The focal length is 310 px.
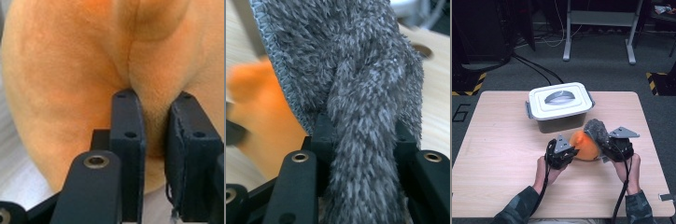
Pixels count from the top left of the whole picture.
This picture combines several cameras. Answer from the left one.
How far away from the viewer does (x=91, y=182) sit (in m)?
0.063

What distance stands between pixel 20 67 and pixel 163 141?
2.10 inches

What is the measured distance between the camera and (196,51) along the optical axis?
9.3cm

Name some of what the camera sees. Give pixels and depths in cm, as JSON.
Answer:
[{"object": "ball", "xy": [136, 50], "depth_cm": 8.9}]

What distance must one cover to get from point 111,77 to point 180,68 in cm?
2.2

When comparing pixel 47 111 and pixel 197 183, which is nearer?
pixel 197 183

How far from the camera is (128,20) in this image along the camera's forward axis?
85mm

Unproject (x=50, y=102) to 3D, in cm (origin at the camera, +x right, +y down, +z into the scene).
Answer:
(-2.1, -0.3, 10.4)

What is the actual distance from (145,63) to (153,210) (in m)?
0.106

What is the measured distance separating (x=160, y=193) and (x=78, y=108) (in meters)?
0.095

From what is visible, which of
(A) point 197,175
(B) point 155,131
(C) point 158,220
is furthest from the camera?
(C) point 158,220

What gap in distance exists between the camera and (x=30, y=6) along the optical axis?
95mm

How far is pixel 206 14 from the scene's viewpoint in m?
0.093

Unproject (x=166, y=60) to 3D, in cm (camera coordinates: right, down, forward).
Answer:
(1.6, -1.5, 9.0)

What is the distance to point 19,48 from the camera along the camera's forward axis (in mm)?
102

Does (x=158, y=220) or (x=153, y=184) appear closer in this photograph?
(x=153, y=184)

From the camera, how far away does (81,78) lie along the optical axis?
0.099 meters

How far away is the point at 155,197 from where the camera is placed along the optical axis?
0.174 meters
